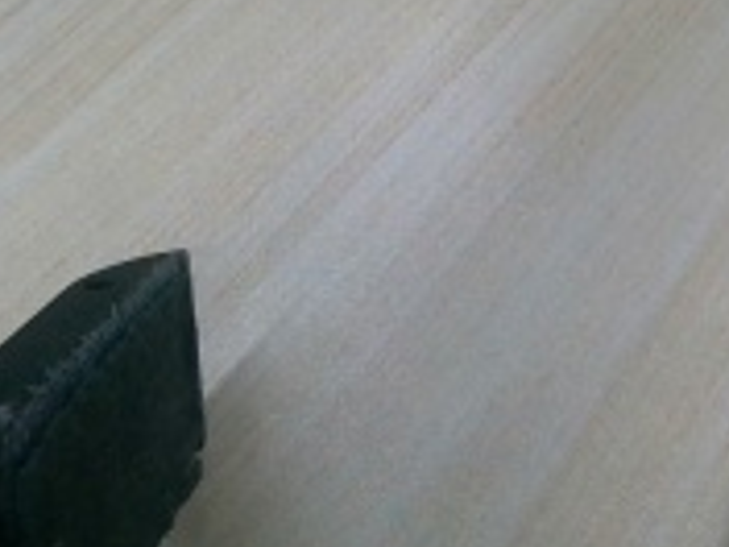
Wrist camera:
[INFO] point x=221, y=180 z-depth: 123 mm
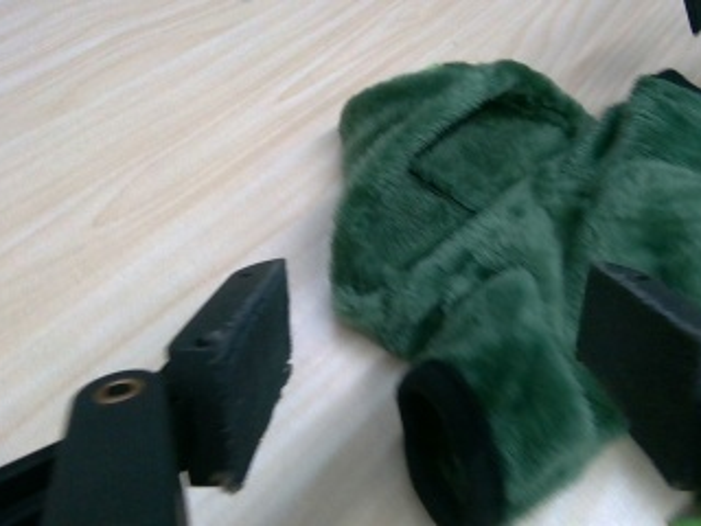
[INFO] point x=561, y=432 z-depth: 123 mm
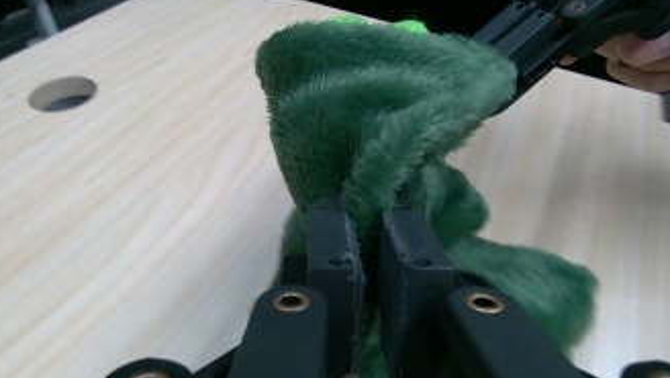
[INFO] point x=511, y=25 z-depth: 177 mm
